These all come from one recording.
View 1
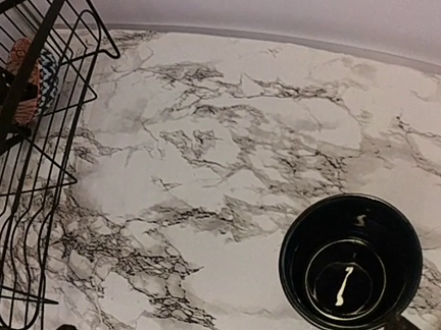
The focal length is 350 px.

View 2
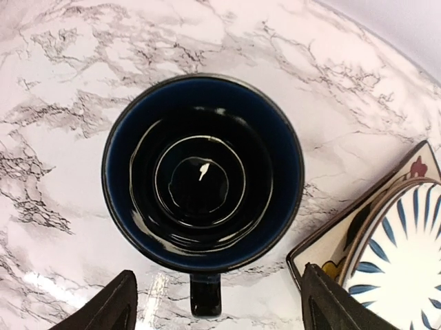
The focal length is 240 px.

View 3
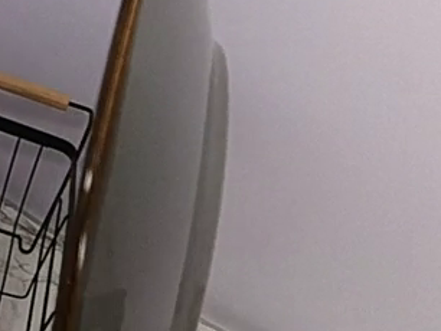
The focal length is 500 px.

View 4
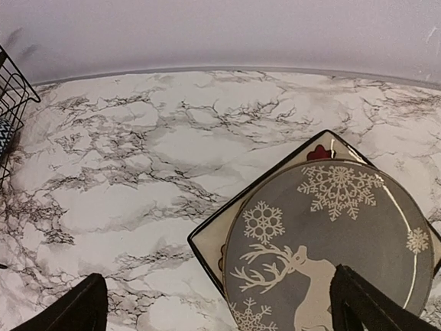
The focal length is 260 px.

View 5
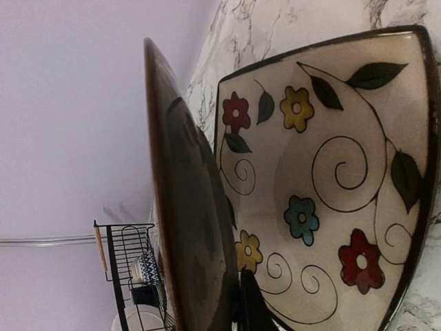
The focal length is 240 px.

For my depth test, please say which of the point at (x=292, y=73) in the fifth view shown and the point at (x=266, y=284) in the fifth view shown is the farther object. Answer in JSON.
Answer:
{"estimate": "point at (x=266, y=284) in the fifth view shown"}
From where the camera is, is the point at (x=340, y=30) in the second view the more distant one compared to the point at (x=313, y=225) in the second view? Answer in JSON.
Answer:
{"estimate": true}
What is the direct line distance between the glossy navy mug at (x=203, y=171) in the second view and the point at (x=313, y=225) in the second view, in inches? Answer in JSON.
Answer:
{"estimate_in": 4.1}
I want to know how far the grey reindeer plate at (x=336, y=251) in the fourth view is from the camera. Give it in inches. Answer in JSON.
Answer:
{"estimate_in": 9.1}
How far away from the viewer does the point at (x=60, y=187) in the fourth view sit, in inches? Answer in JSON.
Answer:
{"estimate_in": 14.4}
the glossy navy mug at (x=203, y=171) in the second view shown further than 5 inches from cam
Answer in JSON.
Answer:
{"estimate": true}
